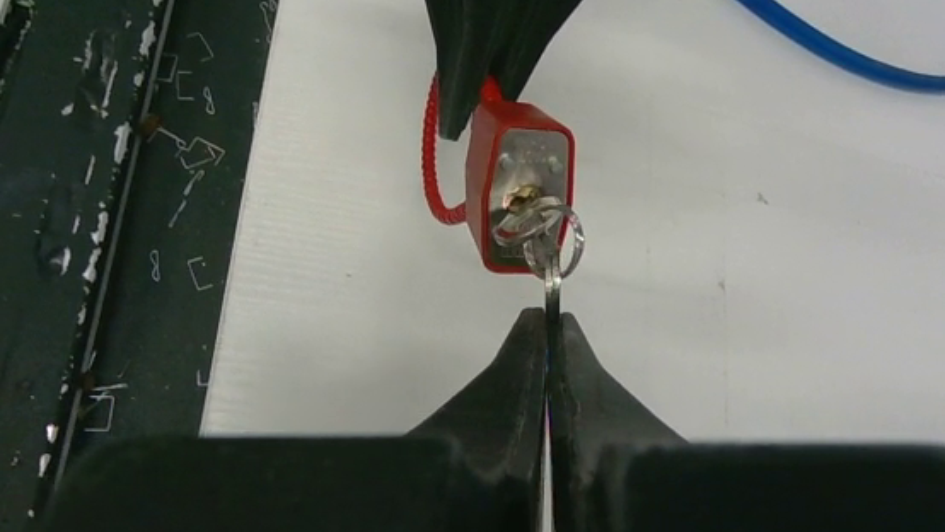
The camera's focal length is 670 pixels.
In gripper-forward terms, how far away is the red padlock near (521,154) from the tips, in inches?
approx. 0.9 in
